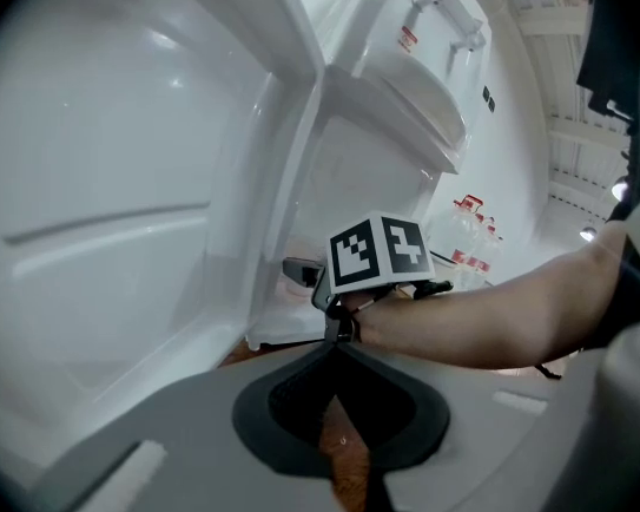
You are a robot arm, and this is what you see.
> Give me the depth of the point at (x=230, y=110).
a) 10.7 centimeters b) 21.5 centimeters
a)
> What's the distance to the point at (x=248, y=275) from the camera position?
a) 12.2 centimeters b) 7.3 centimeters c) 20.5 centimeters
c)
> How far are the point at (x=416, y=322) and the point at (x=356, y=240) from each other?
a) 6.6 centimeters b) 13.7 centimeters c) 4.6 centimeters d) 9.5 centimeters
d)
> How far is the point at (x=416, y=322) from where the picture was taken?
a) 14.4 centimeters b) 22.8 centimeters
a)
